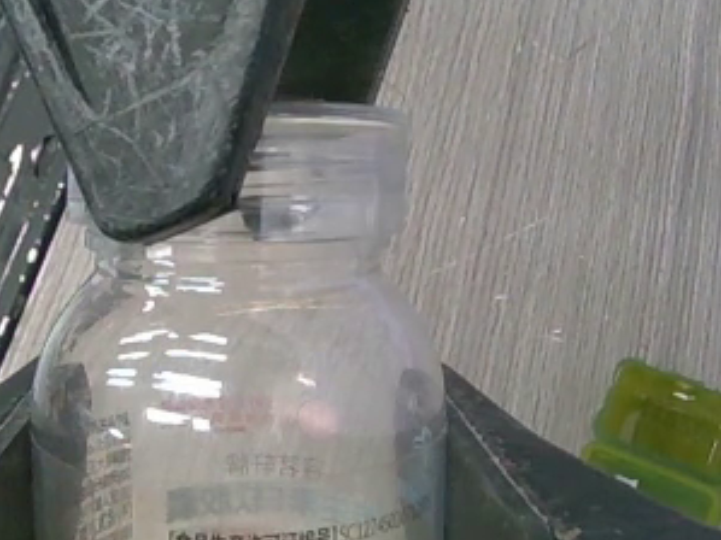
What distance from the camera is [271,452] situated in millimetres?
97

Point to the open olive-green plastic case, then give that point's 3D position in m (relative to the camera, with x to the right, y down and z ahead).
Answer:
[683, 420], at (0.094, 0.044, 0.291)

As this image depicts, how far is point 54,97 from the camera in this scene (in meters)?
0.094

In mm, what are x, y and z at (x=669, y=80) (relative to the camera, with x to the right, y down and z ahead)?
(113, -70, 363)

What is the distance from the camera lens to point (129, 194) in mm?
93

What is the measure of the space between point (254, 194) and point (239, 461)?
0.028 metres

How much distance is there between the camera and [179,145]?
0.302 feet

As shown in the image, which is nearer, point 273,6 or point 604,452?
point 273,6

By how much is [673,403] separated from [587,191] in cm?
8.8

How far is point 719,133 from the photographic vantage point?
352mm

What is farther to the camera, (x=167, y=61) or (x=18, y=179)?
(x=18, y=179)

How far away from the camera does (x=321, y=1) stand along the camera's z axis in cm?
12.0

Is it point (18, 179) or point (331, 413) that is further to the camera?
point (18, 179)

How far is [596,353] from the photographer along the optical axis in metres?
0.323

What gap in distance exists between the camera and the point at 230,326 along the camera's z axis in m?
0.099

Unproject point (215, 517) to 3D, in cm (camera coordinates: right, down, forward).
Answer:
(-1.5, 2.5, 9.6)

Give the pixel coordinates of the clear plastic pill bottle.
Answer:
(232, 353)
